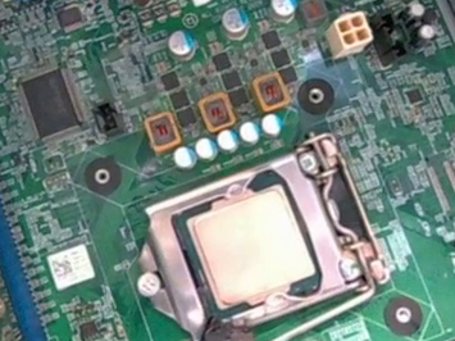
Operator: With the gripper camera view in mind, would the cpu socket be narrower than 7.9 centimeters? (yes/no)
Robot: Yes
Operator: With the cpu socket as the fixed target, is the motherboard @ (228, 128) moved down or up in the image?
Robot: down
